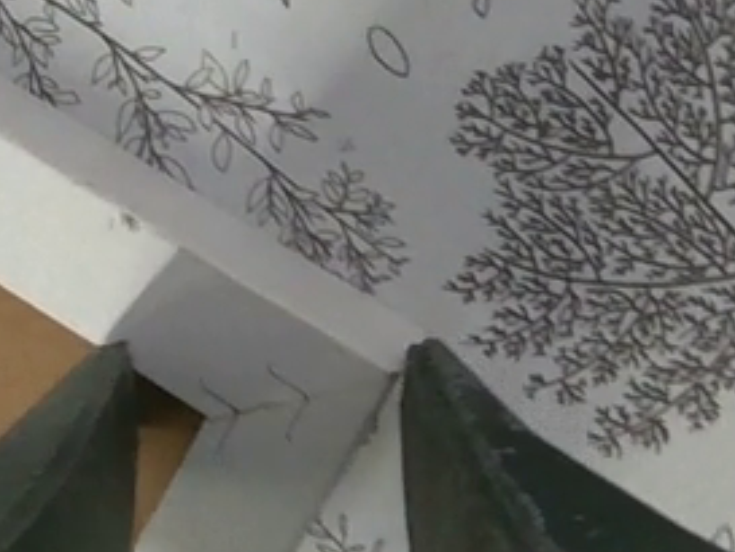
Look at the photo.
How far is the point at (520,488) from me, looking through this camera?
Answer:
9.6 centimetres.
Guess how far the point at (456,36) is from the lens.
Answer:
It's 15.7 centimetres away.
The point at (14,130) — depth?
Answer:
About 15.3 centimetres from the camera.
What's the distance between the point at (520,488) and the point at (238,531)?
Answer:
Approximately 7.2 centimetres.
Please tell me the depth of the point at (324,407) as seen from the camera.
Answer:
Approximately 15.5 centimetres.
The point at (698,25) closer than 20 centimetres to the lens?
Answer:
yep
